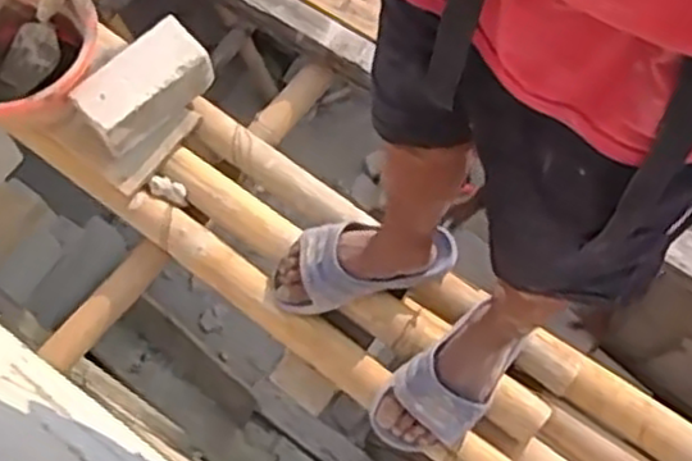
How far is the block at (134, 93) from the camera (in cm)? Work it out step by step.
Edge pixels: (91, 128), (199, 42)
Real size ~ 21.5 cm
Apparent size = sqrt((199 - 91)**2 + (128 - 42)**2) = 138 px
Focal length ~ 850 px
Distance from the camera = focal length * real size / apparent size = 850 * 21.5 / 138 = 132.4 cm
